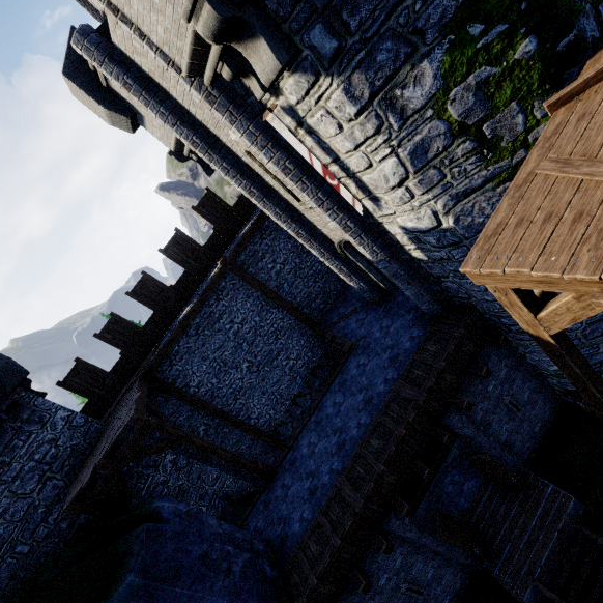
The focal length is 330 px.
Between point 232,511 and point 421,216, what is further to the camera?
point 232,511

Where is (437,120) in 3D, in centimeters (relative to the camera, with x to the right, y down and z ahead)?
(225, -298, 542)

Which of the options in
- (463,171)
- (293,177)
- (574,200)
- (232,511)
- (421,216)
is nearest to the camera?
(574,200)

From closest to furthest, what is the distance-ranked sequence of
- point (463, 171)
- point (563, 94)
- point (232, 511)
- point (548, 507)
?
1. point (563, 94)
2. point (463, 171)
3. point (548, 507)
4. point (232, 511)

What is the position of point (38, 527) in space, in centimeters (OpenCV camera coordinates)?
(-722, 623, 926)

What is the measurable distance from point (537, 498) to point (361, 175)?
10.4 metres

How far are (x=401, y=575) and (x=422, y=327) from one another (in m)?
6.82

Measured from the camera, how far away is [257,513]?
1074 cm

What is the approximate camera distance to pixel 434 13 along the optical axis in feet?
15.0

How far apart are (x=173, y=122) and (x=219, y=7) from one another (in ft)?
16.9

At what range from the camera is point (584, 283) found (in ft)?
10.3

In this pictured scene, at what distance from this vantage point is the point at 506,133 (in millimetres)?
5420

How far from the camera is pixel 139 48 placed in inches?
292

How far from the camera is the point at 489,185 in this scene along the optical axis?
6.01 m

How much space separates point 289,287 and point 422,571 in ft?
34.0

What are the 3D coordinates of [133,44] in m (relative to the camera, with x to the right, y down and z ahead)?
(-3.71, -5.67, 7.41)

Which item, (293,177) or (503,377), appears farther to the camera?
(503,377)

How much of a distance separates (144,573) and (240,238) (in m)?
10.2

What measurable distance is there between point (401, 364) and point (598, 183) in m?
6.96

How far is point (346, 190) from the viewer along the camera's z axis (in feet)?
22.8

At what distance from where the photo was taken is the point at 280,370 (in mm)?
14483

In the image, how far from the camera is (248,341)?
1375cm

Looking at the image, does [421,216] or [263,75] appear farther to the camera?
[421,216]
